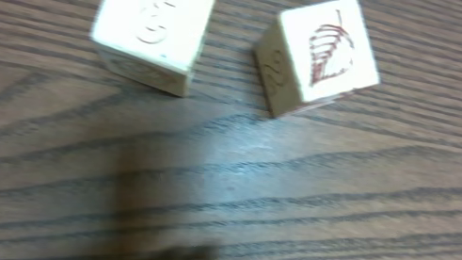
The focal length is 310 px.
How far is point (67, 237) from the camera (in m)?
0.115
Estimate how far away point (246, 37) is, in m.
0.128
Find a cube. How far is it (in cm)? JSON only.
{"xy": [316, 62], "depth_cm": 10.0}
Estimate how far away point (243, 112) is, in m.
0.127
